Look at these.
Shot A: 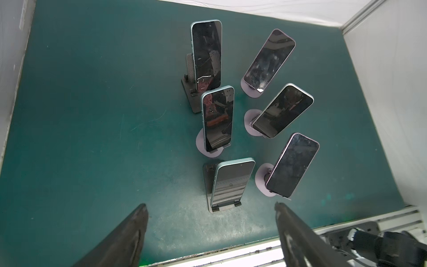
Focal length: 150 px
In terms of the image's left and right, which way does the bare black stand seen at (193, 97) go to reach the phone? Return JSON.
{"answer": "right"}

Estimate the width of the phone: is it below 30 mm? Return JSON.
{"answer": false}

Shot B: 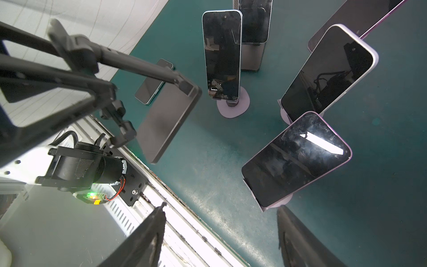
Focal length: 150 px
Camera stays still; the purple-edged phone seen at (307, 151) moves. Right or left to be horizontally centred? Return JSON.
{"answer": "left"}

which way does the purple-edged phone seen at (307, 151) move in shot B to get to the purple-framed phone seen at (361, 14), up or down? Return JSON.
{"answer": "up"}

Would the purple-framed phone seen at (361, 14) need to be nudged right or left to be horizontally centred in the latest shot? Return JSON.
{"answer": "left"}

